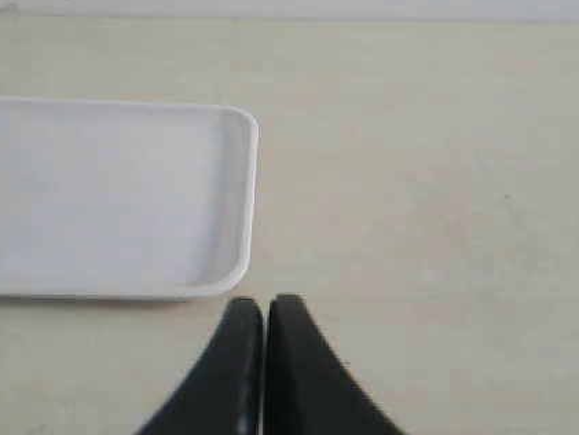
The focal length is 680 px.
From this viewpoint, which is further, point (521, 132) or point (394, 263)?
point (521, 132)

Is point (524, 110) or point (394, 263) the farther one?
point (524, 110)

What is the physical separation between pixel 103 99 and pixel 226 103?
0.095 metres

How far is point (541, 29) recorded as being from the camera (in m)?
0.676

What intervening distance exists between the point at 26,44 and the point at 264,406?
1.870ft

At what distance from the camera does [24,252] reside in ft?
1.254

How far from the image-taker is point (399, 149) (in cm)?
48.9

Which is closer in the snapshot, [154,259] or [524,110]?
[154,259]

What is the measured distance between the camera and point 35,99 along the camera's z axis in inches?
19.59

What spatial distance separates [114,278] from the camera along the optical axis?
37.0 centimetres

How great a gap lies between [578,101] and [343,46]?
20.7 cm

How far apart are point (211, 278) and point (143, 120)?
0.175m

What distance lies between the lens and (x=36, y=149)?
0.462m

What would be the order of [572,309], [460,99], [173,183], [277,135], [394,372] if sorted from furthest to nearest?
[460,99]
[277,135]
[173,183]
[572,309]
[394,372]

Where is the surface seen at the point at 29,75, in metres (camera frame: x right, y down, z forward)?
(-0.214, -0.117, 0.547)

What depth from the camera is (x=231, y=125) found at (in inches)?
19.54

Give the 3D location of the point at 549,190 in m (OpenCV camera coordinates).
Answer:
(0.173, -0.018, 0.458)

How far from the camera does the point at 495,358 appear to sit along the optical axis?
0.345 meters

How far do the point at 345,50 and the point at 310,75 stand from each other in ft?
0.209

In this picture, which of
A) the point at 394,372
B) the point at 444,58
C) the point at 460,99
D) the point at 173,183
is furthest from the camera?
the point at 444,58

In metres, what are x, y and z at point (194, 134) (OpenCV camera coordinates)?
(-0.069, -0.061, 0.488)

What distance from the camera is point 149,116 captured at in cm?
50.0

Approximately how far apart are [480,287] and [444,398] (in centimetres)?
8.2
